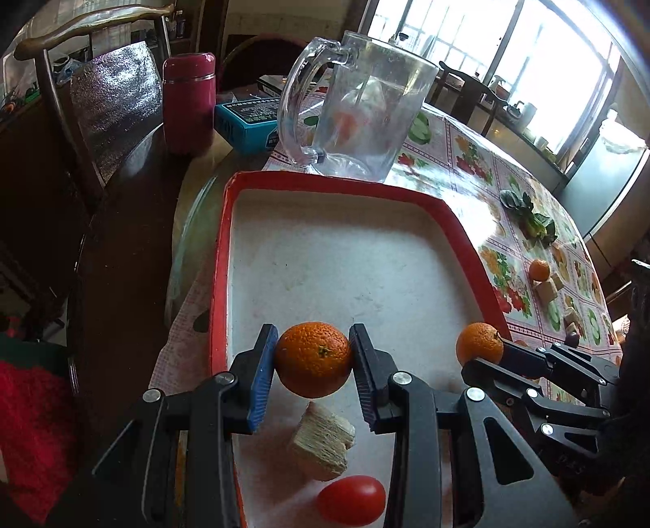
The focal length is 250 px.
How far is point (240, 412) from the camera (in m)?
0.067
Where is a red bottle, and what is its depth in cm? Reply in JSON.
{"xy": [188, 76], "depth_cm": 19.4}
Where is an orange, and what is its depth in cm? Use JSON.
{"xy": [312, 352], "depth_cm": 9.9}
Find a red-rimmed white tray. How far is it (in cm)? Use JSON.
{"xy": [341, 252], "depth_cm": 19.0}
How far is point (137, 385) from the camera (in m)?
0.127
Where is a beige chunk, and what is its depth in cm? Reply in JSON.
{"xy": [319, 444], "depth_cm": 8.8}
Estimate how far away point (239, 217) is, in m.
0.179
